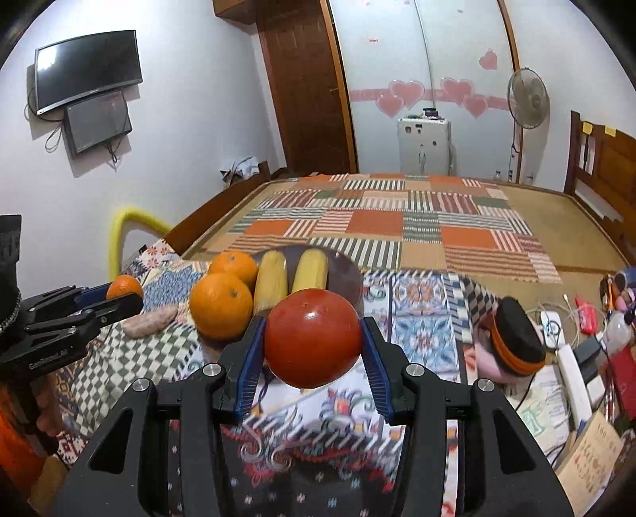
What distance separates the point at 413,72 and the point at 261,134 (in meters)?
1.72

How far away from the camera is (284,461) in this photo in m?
0.14

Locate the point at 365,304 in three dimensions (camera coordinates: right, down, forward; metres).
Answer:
(0.060, 0.045, 0.266)

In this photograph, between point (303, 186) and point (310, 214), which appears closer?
point (310, 214)

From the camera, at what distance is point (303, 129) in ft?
8.17

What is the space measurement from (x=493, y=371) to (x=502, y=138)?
6.661ft

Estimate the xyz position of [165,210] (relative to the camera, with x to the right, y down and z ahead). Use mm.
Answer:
(-954, -347, 1383)

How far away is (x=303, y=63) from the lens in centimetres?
198.7

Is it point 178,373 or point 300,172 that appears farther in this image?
point 300,172

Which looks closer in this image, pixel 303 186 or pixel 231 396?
pixel 231 396

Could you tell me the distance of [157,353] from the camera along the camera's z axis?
24.7 centimetres

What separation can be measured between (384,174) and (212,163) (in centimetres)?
136.4

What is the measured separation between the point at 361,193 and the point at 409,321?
87.8 centimetres

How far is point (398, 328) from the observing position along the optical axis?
0.753 ft

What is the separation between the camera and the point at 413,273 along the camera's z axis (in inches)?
11.42

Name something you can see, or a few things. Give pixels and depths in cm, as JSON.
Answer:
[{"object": "glossy red tomato", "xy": [313, 344], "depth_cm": 9.5}]

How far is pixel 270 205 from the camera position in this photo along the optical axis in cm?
108.8

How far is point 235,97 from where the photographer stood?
1888 millimetres
